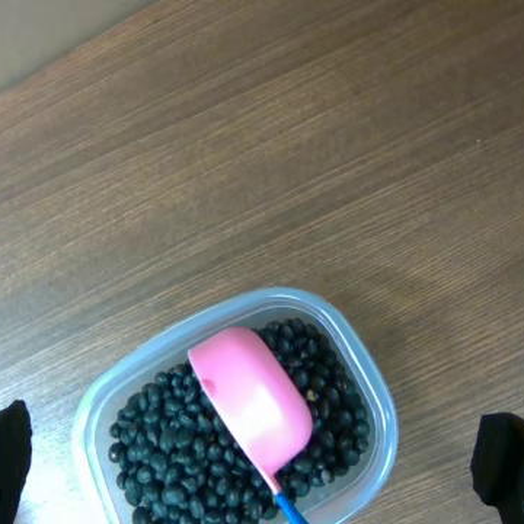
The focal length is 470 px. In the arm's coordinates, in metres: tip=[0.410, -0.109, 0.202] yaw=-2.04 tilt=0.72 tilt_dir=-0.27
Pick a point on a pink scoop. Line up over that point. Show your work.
Pink scoop: at (259, 405)
Going straight down, the gripper lands at: (310, 411)
Offset right in the image ≈ -0.021 m
Offset up in the image ≈ 0.003 m
Image right, in the arm's axes = (cos(yaw), sin(yaw)) = (cos(-2.04), sin(-2.04)) = (-0.452, -0.892)
Image up, in the arm's axes = (-sin(yaw), cos(yaw)) = (0.892, -0.452)
Move = offset right × image right + offset up × image up = -0.021 × (-0.452, -0.892) + 0.003 × (0.892, -0.452) = (0.012, 0.017) m
New position = tip + move = (0.410, -0.109) + (0.012, 0.017) = (0.422, -0.092) m
Length of the move = √(0.012² + 0.017²) = 0.021 m
Lined up before the move (within 0.02 m)? 0.021 ≥ 0.02, so no
